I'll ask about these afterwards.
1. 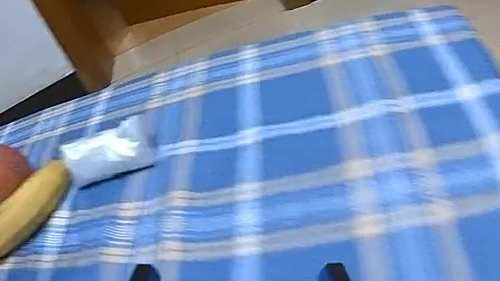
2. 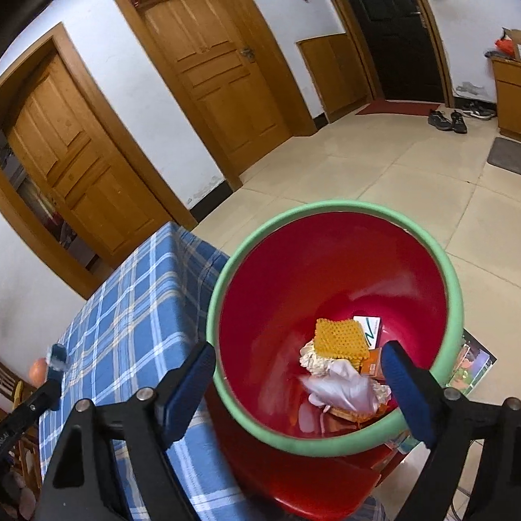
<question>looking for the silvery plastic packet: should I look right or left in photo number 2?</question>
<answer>Right</answer>
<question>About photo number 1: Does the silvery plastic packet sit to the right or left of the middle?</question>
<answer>Left</answer>
